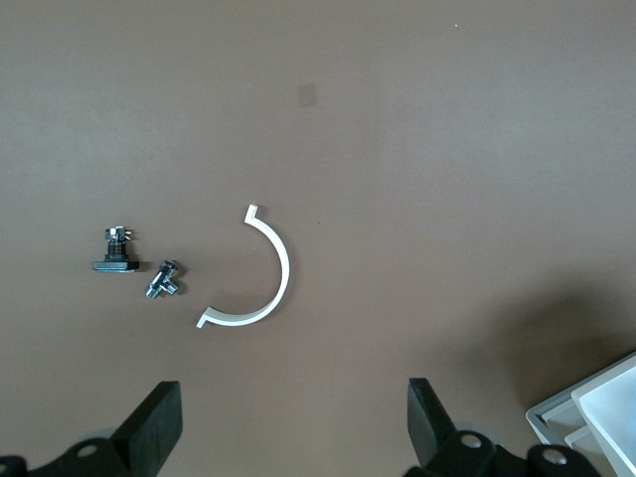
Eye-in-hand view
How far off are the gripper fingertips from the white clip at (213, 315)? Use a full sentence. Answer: The separation between the fingertips and the white clip at (213, 315) measures 16.6 in.
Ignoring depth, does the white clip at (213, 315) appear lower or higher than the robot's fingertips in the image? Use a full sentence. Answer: The white clip at (213, 315) is higher in the image.
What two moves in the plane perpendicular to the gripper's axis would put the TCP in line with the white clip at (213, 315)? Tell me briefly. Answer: It's 5.8 in to the left and 3.0 in down.
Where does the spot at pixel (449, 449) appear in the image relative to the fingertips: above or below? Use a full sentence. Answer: In the image, the spot at pixel (449, 449) is below the fingertips.
